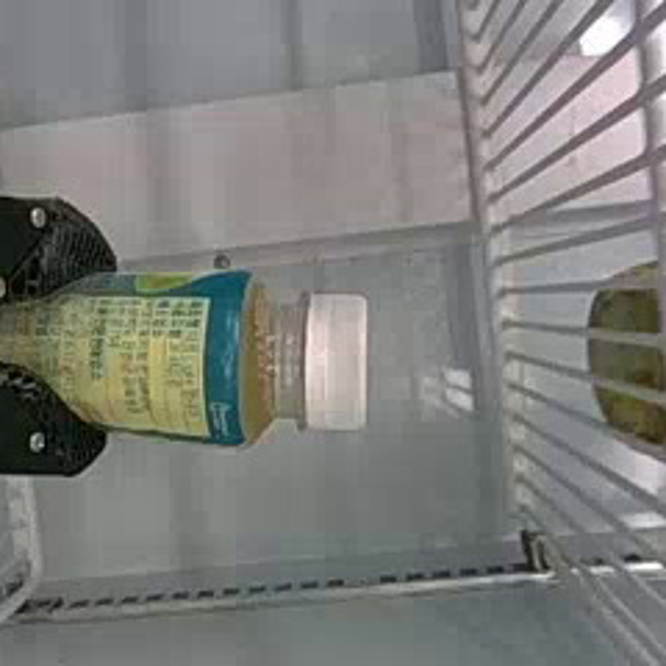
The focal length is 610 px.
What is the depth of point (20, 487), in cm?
34.2
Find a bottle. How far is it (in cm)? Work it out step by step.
Pixel: (178, 359)
Edge pixels: (81, 281), (81, 417)
Size in the image = 417 − 281 = 136 px
Real size ≈ 4.1 cm
Distance from the camera = focal length × real size ÷ size in the image = 610 × 4.1 ÷ 136 = 18.4 cm
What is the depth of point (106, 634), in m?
0.302
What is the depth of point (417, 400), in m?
0.347
